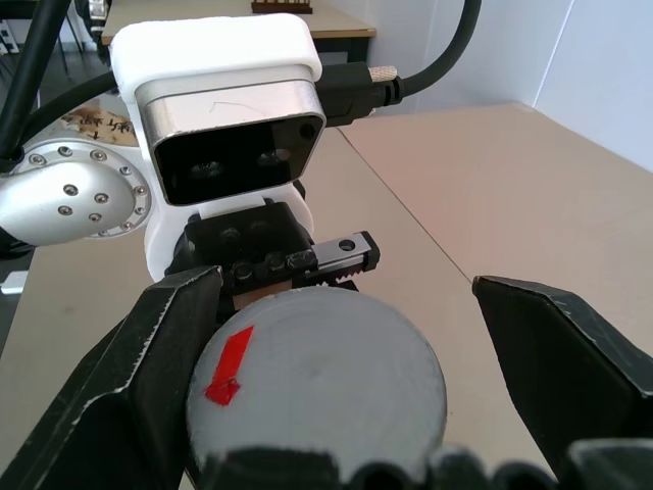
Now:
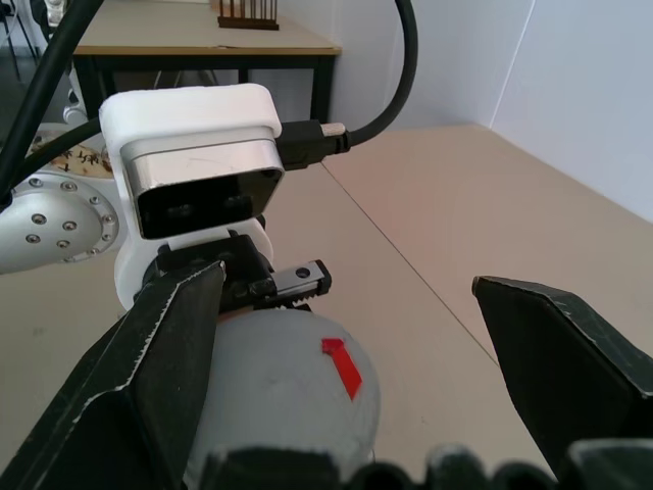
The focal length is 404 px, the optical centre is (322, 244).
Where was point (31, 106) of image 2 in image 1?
moved
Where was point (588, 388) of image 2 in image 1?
on the gripper
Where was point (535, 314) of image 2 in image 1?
on the gripper
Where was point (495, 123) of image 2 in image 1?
[539, 101]
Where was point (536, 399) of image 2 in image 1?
on the gripper
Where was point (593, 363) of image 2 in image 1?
on the gripper
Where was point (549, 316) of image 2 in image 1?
on the gripper
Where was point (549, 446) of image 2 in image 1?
on the gripper
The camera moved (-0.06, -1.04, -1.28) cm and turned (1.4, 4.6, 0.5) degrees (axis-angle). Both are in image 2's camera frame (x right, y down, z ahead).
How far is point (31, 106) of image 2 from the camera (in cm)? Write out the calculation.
Same point in image 1: it moved, so can't triangulate
Depth by eye ≈ 11.0 cm
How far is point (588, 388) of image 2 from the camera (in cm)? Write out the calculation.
Same point in image 1: it moves with the camera, so can't triangulate
Depth by eye ≈ 6.4 cm
